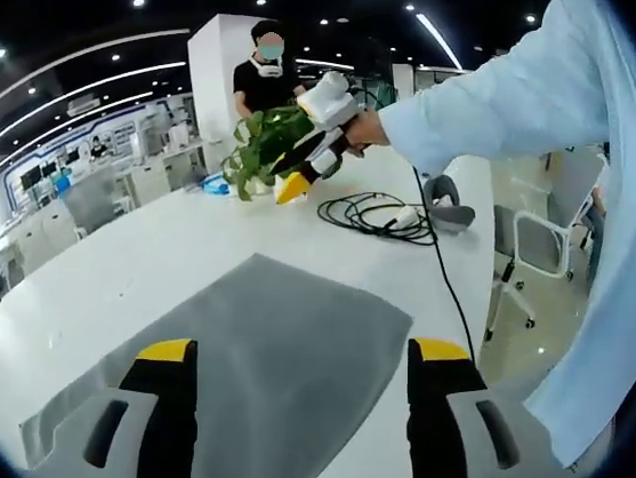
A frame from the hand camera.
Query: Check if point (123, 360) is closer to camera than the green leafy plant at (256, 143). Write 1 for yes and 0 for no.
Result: 1
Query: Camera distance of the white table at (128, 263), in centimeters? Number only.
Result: 48.9
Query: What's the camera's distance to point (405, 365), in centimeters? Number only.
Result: 26.2
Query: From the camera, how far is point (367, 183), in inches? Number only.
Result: 31.9
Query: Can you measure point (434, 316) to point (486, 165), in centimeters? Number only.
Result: 113.2
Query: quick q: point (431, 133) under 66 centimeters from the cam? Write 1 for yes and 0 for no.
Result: 1
